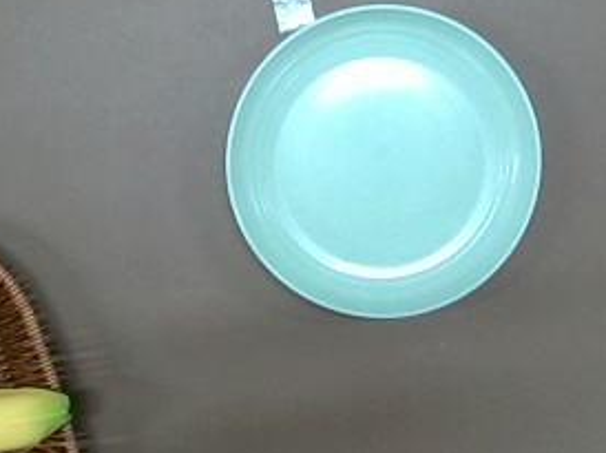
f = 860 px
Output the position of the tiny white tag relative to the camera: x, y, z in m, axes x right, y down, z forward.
(-0.009, -0.124, 0.553)
